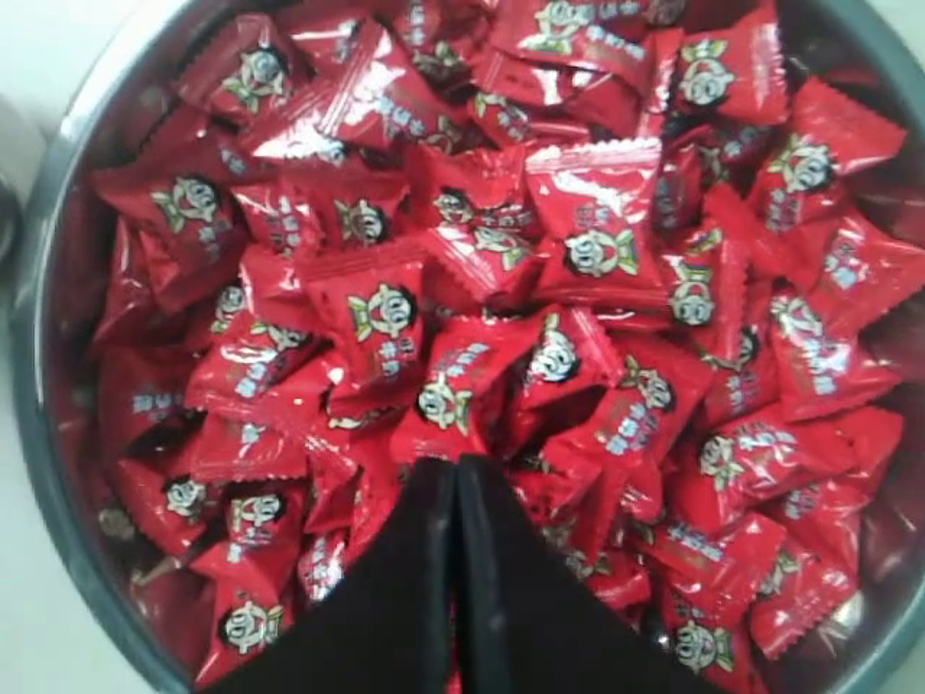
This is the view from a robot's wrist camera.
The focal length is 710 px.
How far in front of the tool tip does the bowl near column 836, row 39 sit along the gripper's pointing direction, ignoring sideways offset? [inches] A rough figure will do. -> Approx. 3 inches.
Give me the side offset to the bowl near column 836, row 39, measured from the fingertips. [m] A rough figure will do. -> I'd say 0.09 metres right.
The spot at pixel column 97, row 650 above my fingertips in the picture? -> No.
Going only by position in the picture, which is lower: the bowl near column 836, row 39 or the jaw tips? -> The jaw tips are lower in the picture.
